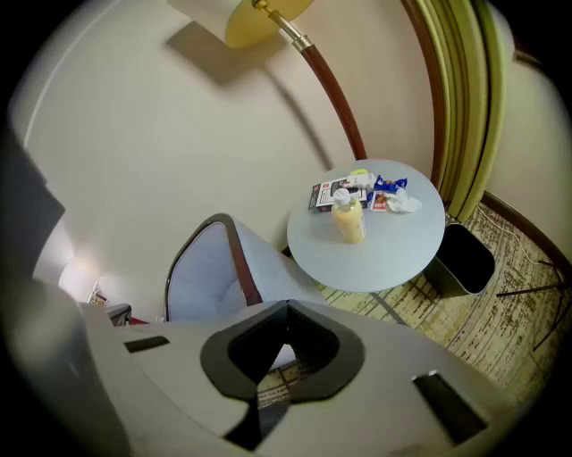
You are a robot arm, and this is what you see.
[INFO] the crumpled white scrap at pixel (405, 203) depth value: 307 mm
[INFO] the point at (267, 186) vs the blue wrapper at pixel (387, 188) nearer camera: The blue wrapper at pixel (387, 188)
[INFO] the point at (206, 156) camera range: 571 mm
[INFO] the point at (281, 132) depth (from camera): 704 mm
